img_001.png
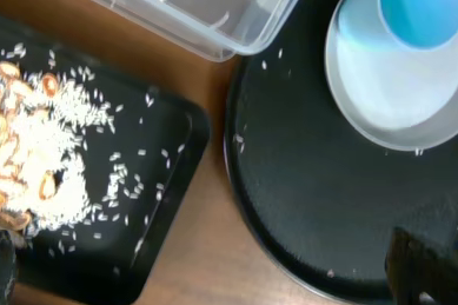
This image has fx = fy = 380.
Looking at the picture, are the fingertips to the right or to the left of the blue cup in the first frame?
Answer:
Left.
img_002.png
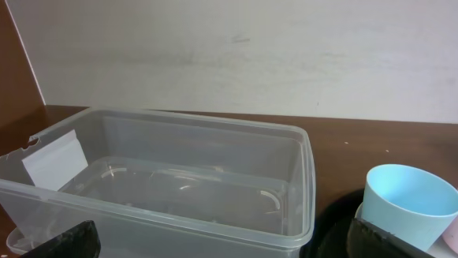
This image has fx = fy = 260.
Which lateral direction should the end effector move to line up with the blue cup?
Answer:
Right.
